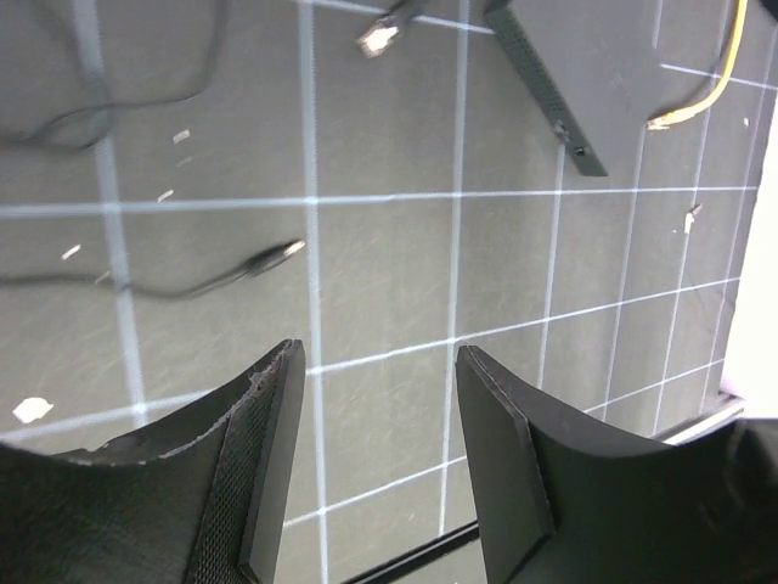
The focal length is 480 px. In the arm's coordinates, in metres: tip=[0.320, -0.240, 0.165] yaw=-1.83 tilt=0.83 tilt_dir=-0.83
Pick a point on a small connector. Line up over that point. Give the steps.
Small connector: at (280, 253)
Going straight down, the gripper lands at: (248, 281)
Error right in the picture ≈ 0.019 m
Error up in the picture ≈ 0.014 m
Picture right, in the arm's axes = (cos(yaw), sin(yaw)) = (cos(-1.83), sin(-1.83)) = (-0.256, -0.967)
Picture up, in the arm's axes = (-sin(yaw), cos(yaw)) = (0.967, -0.256)
Move = error right × picture right + error up × picture up = 0.019 × (-0.256, -0.967) + 0.014 × (0.967, -0.256) = (0.009, -0.022) m
New position = tip + move = (0.320, -0.240) + (0.009, -0.022) = (0.329, -0.262) m
Length of the move = √(0.009² + (-0.022)²) = 0.024 m
Lined up already (within 0.02 m)? 0.024 ≥ 0.02, so no
